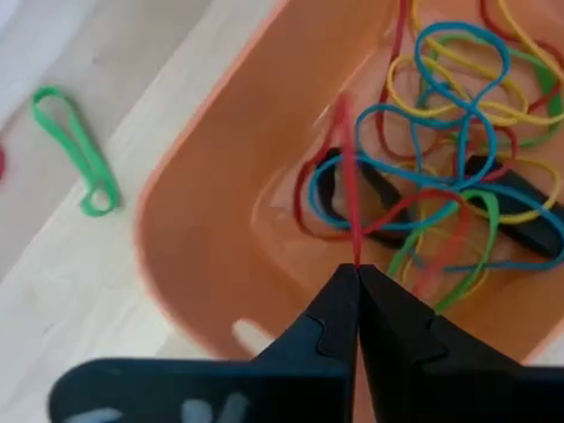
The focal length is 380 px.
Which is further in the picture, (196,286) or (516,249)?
(516,249)

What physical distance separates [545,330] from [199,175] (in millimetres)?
137

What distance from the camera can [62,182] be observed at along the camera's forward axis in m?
0.215

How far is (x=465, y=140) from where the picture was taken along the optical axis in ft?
0.535

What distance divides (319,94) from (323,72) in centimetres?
1.3

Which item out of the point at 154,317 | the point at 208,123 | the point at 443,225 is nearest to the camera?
the point at 208,123

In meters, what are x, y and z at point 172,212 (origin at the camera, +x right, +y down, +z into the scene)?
(-0.037, 0.000, 0.132)

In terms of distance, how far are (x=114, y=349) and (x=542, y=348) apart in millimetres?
207

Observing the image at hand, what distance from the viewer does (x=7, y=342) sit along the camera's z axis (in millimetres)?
227

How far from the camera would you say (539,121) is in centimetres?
15.5

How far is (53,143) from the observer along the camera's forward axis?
214mm

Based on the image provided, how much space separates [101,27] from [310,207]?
144 mm

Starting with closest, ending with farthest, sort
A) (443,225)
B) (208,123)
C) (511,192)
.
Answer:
(208,123), (511,192), (443,225)

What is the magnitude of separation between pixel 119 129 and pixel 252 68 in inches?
4.60

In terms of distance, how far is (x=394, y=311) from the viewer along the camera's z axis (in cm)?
7.3

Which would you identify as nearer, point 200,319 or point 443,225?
point 200,319

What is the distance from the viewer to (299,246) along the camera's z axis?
0.623 ft

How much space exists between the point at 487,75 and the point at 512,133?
0.030 m

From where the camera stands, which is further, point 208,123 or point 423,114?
point 423,114

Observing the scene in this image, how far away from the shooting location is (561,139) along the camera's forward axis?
0.165 m

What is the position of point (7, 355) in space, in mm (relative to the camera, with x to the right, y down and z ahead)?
(-158, 83, 228)

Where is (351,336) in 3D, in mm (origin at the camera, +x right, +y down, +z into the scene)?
(12, 22, 65)

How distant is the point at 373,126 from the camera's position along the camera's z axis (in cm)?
18.0
